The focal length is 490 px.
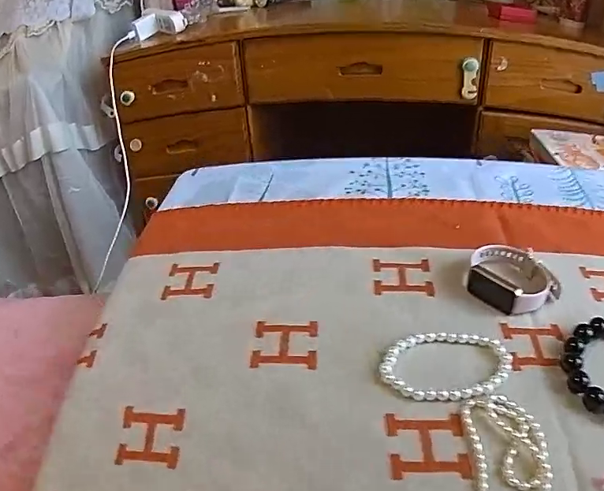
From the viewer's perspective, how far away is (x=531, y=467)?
0.744 ft

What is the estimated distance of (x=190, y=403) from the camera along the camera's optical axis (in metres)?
0.300

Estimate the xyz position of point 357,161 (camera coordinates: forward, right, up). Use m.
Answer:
(0.537, 0.058, 0.095)

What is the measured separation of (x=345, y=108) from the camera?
3.549 feet

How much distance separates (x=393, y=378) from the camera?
0.288 m

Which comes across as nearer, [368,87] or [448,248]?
[448,248]

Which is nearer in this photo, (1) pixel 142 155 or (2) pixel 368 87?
(2) pixel 368 87

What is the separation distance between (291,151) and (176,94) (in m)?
0.324

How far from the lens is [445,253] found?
1.273 feet

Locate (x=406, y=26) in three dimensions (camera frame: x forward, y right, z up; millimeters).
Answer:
(898, 180, 451)

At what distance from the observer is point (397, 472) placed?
9.47 inches

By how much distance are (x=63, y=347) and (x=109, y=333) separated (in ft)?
0.826

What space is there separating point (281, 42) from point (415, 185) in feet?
2.061

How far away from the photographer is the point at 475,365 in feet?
0.961

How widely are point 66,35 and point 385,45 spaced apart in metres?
0.780

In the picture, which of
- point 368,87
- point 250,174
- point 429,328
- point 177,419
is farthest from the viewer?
point 368,87

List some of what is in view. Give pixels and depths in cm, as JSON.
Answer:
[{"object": "blanket", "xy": [277, 451], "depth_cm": 26.3}]

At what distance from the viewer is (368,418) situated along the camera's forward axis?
272 mm
